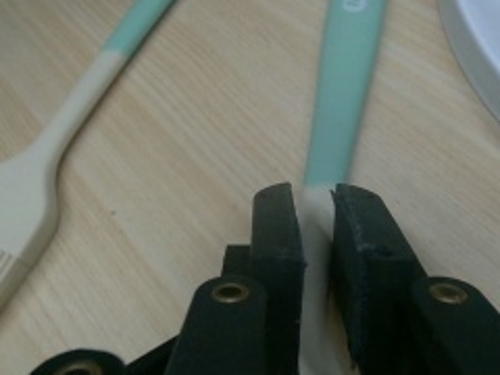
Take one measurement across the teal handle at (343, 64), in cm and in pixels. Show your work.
Real span: about 1.5 cm
Endpoints: (321, 60), (372, 69)
Span in pixels = sqrt((372 - 321)^2 + (69 - 60)^2) = 52 px
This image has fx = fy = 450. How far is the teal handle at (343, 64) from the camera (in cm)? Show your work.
Distance = focal length * real span / span in pixels = 450 * 1.5 / 52 = 13.0 cm
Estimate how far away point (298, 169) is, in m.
0.126
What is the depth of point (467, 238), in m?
0.113
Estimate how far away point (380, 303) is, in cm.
7.2
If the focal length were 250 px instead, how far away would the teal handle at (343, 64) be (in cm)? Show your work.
Distance = focal length * real span / span in pixels = 250 * 1.5 / 52 = 7.2 cm
